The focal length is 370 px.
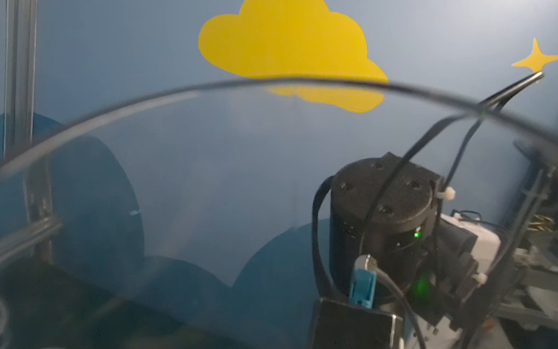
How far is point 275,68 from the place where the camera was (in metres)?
0.664

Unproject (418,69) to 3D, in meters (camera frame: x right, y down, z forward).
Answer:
(0.247, -0.172, 0.629)

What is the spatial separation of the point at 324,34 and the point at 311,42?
2.6cm

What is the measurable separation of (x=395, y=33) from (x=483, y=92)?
184mm

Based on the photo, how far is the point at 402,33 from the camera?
616mm

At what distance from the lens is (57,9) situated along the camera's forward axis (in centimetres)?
68.4

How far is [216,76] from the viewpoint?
682 mm

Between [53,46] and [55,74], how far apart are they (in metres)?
0.050

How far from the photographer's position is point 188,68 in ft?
2.246

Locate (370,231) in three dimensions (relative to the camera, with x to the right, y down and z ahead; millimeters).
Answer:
(50, 29, 201)

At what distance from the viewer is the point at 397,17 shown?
2.002ft

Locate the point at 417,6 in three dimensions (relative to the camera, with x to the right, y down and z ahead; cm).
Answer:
(23.6, -26.4, 60.1)

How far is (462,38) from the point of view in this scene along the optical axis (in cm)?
60.5

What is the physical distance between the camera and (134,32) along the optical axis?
0.678 m

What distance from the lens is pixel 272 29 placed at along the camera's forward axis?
0.644 m
